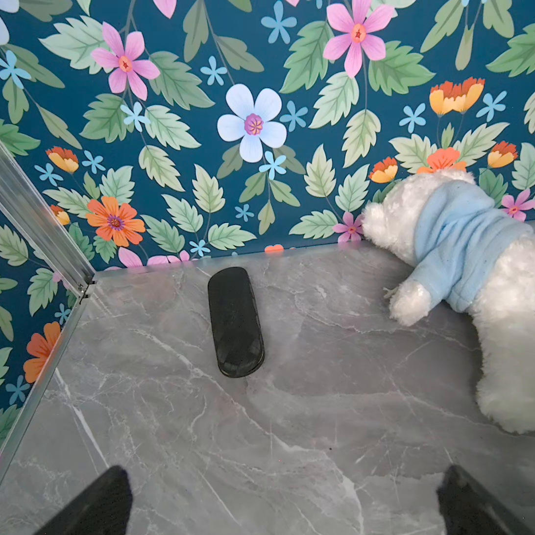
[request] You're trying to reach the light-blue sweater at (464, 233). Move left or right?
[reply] right
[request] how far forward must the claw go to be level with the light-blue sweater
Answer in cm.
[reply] 27.9
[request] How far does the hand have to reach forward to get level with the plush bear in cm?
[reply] 25.2
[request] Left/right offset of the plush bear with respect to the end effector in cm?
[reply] 19.4 to the right
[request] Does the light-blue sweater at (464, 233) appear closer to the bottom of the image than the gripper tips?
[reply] no
